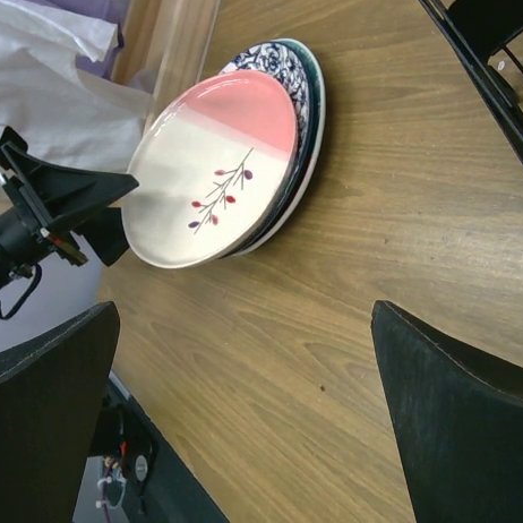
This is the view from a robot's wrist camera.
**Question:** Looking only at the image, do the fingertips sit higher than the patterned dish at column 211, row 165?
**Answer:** no

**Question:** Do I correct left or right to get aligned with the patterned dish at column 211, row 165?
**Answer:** left

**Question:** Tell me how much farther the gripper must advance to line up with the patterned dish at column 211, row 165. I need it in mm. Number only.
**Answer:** 272

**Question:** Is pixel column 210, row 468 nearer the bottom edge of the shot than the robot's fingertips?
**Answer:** yes

